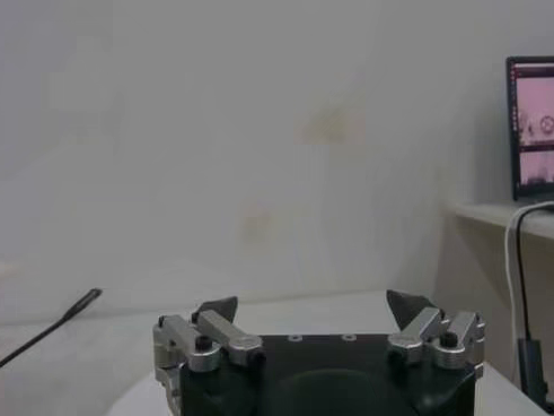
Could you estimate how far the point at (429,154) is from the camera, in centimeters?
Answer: Approximately 72.6 cm
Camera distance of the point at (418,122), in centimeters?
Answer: Approximately 71.7 cm
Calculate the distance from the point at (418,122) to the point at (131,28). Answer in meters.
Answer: Approximately 0.549 m
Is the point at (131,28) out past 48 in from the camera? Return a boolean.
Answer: False
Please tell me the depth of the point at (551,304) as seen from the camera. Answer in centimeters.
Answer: Approximately 75.7 cm
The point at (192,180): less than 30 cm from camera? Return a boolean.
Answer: False
